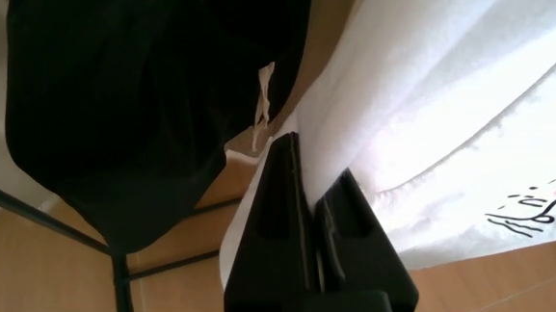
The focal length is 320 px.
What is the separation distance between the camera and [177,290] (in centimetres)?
99.8

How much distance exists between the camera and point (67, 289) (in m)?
0.945

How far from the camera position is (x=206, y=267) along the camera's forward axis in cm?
104.3

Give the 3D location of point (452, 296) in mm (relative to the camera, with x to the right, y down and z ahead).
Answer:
(602, 485, 1062)

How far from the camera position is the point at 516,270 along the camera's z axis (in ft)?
3.691

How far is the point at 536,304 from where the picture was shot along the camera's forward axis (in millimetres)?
1073

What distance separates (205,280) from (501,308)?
1017mm

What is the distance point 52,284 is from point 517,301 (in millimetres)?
1544

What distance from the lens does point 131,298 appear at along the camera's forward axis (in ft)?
3.186

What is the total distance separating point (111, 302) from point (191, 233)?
0.311 m

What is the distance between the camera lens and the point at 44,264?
969 millimetres

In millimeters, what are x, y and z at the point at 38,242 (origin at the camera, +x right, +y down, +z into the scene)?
(-784, 282, 1001)

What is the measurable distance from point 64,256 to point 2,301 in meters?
0.187

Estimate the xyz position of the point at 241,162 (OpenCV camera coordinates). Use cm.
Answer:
(-14.6, 2.4, 123.2)

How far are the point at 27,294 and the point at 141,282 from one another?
0.323 metres

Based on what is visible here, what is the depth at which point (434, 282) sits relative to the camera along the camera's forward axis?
3.547 feet

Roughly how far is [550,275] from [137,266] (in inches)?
57.78

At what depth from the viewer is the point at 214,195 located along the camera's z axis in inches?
45.56
